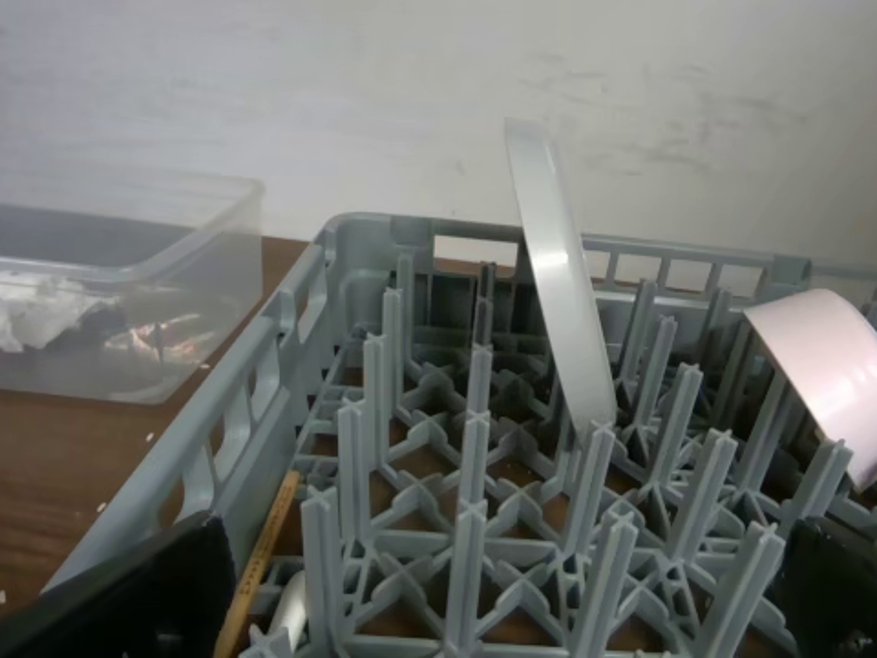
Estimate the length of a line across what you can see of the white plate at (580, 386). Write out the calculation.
Physical size ≈ 2.4 cm
Edge pixels: (536, 279), (586, 267)
Apparent size = √((586 − 536)² + (279 − 267)²) = 51 px
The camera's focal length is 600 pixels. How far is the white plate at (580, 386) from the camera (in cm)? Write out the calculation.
Depth = focal length × physical size / apparent size = 600 × 2.4 / 51 = 28.2 cm
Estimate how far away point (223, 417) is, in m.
0.254
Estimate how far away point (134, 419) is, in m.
0.366
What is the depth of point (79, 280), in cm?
30.8
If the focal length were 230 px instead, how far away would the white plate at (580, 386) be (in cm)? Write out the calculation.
Depth = focal length × physical size / apparent size = 230 × 2.4 / 51 = 10.8 cm
